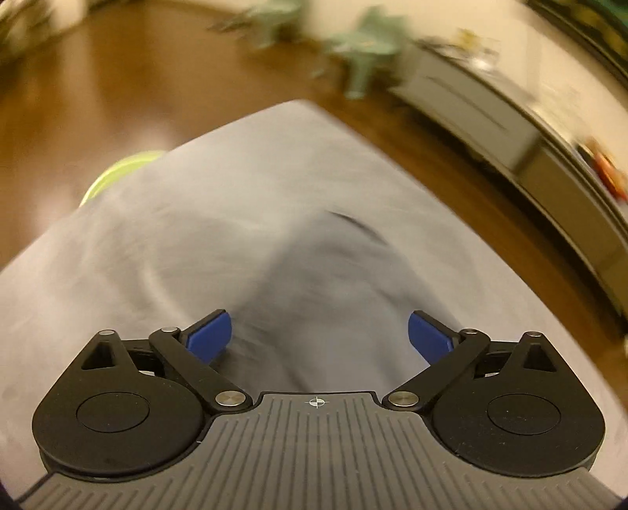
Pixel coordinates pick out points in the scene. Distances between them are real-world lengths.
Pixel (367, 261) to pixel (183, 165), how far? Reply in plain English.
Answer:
roughly 248 mm
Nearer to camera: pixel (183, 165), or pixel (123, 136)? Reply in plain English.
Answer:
Pixel (183, 165), it seems.
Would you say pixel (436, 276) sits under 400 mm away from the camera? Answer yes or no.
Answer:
yes
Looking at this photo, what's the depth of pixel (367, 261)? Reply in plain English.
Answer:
283 mm from the camera.
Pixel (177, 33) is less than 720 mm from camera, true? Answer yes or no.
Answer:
no
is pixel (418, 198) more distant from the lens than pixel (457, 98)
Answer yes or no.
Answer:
no
